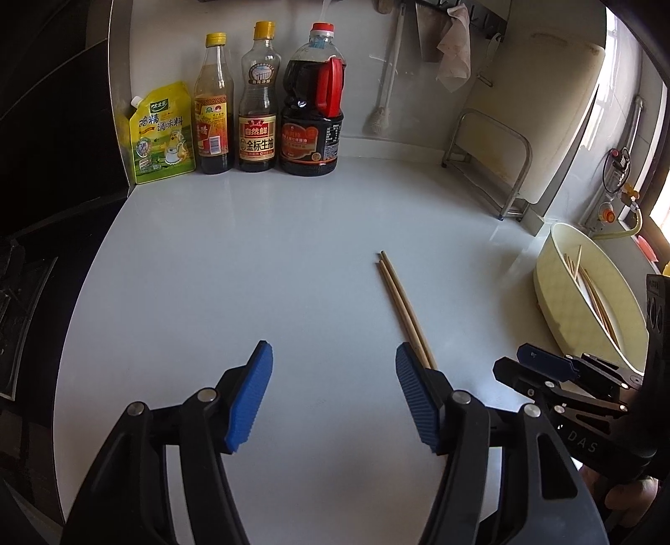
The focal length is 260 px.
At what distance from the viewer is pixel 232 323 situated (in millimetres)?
210

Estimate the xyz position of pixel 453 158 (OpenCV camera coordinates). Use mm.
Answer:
(294, -302, 529)

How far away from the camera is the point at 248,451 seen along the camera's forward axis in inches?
5.67

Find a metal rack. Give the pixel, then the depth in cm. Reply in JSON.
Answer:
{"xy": [490, 164], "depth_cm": 40.8}

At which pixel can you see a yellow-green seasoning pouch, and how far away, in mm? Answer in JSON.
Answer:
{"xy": [161, 134], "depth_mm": 322}

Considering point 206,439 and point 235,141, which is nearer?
point 206,439

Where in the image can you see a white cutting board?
(545, 105)

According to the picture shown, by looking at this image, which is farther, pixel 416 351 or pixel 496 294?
pixel 496 294

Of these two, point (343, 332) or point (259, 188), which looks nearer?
point (343, 332)

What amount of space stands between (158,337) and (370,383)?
0.19 meters

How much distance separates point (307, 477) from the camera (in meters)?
0.14

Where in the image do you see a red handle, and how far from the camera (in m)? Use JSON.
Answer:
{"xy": [335, 87], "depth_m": 0.292}

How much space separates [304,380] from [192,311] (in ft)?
0.40

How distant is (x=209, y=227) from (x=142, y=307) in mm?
132

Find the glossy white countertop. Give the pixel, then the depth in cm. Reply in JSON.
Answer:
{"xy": [251, 273], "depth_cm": 25.0}

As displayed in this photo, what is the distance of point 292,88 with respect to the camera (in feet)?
0.97

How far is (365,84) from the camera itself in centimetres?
37.8

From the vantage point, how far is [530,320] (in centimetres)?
25.6

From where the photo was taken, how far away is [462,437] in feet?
0.18

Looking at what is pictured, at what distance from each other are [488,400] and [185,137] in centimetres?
56.3

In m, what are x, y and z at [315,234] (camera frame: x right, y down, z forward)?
(-0.022, -0.055, 0.301)

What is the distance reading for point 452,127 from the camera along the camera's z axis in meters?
0.47
